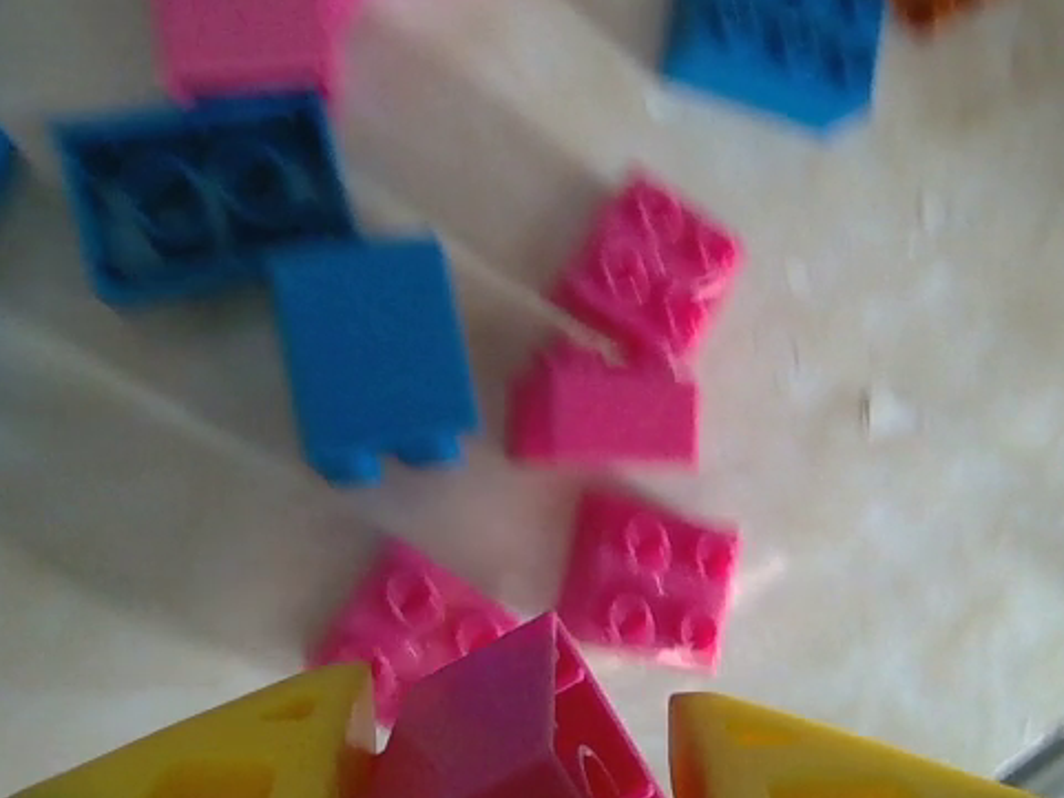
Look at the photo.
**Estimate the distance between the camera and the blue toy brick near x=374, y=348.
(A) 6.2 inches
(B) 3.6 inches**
(A)

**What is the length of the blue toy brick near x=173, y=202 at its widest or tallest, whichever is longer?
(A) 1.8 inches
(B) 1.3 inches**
(A)

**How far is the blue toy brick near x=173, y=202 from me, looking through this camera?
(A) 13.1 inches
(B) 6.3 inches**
(B)

